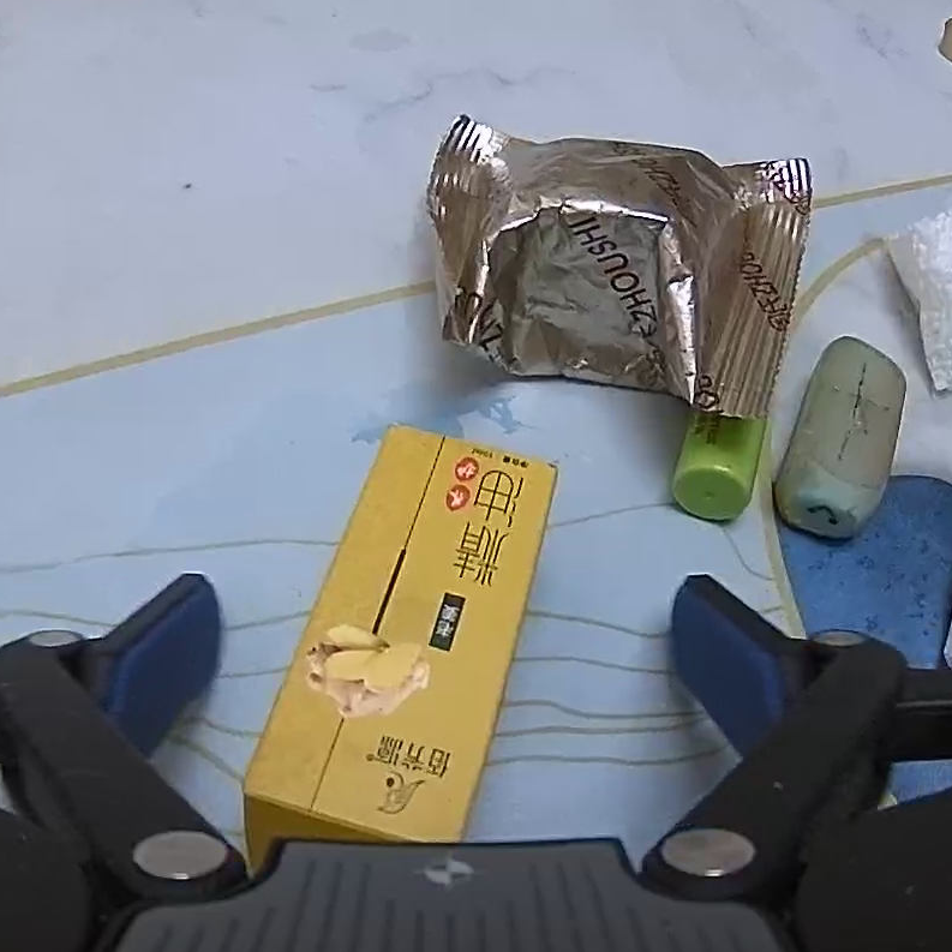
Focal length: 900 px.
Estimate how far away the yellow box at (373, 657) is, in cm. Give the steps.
True size ≈ 3.0 cm
Opposite edges: (301, 637), (501, 694)
Size in pixels = √((501 - 301)² + (694 - 637)²) = 208 px
Distance from the camera = focal length · true size / size in pixels = 900 · 3.0 / 208 = 13.0 cm
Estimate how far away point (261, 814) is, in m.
0.11
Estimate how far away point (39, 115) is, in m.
0.28
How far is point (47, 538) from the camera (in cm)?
17.2
